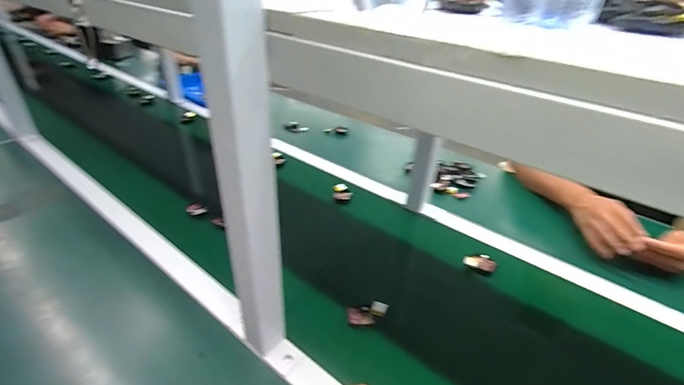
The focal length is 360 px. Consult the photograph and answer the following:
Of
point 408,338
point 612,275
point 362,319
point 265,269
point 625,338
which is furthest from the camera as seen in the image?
point 625,338

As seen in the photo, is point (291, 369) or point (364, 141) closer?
point (291, 369)

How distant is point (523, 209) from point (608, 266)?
0.195 meters

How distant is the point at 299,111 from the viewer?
104.2 cm

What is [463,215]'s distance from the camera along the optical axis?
81.0 cm

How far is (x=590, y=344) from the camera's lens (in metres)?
0.734

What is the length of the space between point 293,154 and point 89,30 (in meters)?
1.274

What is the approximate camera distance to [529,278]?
3.587 feet

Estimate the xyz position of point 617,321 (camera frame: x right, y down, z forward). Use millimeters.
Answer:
(747, 350, 969)

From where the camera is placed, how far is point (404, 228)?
81.7 centimetres

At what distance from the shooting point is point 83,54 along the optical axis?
1.824 meters

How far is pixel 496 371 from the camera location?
80.2 centimetres

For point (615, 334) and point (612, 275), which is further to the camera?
point (615, 334)

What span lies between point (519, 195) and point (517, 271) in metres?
0.348

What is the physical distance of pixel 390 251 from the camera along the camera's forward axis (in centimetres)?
79.7

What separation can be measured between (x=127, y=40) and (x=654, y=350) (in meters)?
2.132

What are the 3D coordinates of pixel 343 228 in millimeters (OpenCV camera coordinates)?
(3, 73, 725)

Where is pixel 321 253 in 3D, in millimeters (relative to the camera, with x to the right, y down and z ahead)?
(-42, 124, 723)

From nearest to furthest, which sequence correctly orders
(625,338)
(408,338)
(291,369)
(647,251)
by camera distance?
(291,369) < (647,251) < (408,338) < (625,338)

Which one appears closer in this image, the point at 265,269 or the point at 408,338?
the point at 265,269

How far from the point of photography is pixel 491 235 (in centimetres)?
74.4

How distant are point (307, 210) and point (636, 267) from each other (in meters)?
0.670

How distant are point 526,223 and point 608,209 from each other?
0.166 meters
